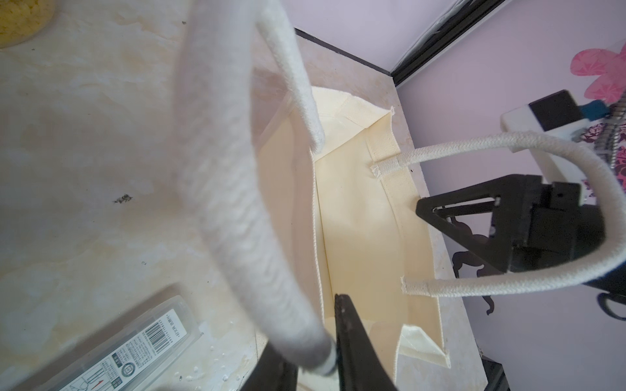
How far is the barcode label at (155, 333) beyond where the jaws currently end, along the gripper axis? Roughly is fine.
0.05 m ahead.
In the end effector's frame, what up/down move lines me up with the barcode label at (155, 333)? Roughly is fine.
It's 0.10 m down in the gripper's frame.
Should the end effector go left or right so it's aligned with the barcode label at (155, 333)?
I'd say left.
